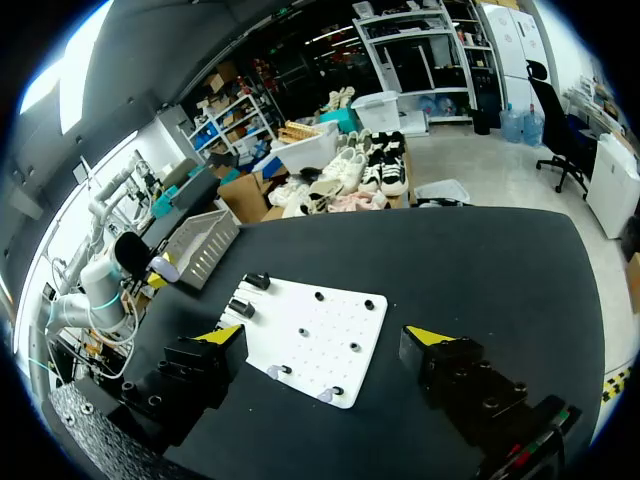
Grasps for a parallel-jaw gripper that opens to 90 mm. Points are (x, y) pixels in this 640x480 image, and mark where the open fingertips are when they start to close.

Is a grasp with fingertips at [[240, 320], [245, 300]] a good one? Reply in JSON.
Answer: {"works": true}

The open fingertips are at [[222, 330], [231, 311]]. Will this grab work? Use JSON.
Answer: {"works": false, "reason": "finger_hits_object"}

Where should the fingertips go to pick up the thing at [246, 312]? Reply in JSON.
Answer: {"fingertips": [[239, 322], [252, 300]]}

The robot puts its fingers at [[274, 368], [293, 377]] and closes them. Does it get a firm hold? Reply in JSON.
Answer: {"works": true}

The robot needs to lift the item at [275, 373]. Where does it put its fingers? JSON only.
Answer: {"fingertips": [[281, 356], [282, 391]]}

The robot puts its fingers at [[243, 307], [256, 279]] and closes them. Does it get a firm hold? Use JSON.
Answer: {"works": false, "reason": "finger_hits_object"}

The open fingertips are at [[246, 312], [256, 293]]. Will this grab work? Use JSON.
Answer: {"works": false, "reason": "misses"}

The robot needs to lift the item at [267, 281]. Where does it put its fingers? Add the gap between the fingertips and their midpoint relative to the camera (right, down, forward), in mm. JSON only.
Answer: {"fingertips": [[245, 283], [277, 287]], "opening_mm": 87, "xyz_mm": [-120, 65, 381]}

